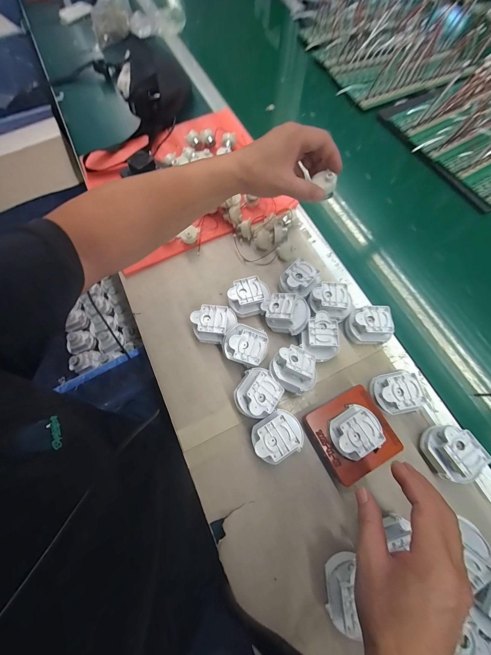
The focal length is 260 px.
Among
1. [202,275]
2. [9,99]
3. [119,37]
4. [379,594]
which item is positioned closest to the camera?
[379,594]

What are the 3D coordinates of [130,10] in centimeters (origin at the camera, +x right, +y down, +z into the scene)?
(-33.7, -92.6, 75.1)

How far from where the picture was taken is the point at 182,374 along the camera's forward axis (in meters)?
0.42

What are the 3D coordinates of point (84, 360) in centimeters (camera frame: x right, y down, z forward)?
(-42.4, 8.7, 67.8)

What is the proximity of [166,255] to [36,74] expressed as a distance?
1446 mm

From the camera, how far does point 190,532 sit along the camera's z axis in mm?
311

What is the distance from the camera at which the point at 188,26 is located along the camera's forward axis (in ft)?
4.04

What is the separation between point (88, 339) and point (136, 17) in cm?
93.8

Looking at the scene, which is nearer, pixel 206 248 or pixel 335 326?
pixel 335 326

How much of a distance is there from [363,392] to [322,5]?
3.532ft

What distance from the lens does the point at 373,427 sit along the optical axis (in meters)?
0.33

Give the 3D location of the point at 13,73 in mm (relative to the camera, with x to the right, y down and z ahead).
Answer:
(-1037, -1134, 1146)

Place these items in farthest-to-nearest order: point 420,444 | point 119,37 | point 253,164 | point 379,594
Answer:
point 119,37
point 420,444
point 253,164
point 379,594

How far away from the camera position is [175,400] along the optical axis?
0.41 metres

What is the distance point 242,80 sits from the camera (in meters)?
1.35

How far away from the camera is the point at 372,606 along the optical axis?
0.19 m

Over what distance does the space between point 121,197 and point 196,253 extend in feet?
0.64

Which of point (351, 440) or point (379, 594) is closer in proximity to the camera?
point (379, 594)

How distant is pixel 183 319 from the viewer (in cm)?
44.2

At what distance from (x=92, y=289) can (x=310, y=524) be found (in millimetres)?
788

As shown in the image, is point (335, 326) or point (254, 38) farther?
point (254, 38)

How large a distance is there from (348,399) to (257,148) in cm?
34.6

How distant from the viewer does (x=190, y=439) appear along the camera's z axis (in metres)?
0.38
